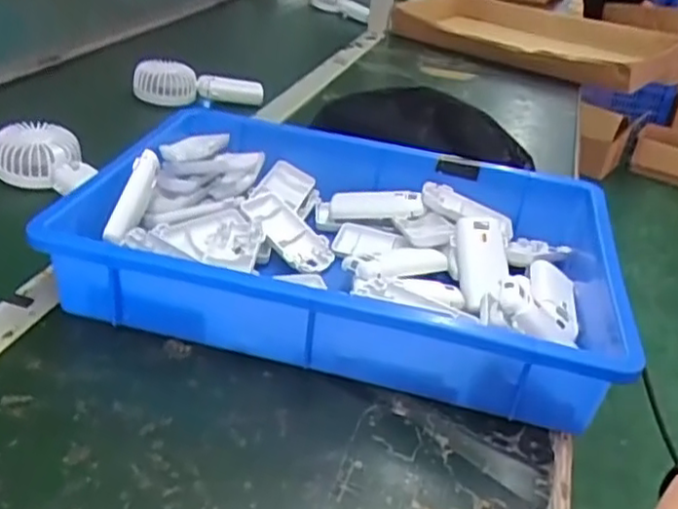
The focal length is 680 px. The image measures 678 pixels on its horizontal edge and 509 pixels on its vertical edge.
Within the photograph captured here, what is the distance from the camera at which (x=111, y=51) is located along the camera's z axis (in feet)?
3.270

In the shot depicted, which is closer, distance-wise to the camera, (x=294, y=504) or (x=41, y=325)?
(x=294, y=504)

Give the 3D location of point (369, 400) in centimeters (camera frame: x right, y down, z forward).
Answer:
(2.2, 10.5, 48.9)

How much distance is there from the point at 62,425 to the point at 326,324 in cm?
18.3

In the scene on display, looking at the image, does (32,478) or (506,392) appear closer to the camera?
(32,478)

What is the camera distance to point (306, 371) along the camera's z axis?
499mm

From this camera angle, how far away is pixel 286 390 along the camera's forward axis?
1.583 feet

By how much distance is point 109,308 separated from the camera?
51.6 cm

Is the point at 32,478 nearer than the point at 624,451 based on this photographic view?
Yes

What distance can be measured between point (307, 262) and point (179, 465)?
247mm

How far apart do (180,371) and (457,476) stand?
0.683 feet

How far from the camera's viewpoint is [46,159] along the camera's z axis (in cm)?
74.4

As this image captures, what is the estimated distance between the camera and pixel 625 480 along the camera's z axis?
4.747 feet

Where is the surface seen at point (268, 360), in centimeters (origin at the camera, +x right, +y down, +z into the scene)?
(-5.3, 7.9, 50.6)

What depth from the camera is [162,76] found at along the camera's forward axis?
1050 millimetres

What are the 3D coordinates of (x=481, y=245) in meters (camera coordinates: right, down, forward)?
(0.128, -0.008, 0.609)

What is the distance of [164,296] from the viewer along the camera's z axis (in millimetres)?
491

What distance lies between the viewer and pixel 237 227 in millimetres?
607

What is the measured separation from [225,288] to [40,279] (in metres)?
0.193

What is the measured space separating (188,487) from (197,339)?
0.132 m

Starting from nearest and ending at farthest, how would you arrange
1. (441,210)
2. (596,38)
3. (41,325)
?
(41,325) → (441,210) → (596,38)

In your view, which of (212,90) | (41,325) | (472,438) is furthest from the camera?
(212,90)

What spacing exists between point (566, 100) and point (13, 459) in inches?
44.57
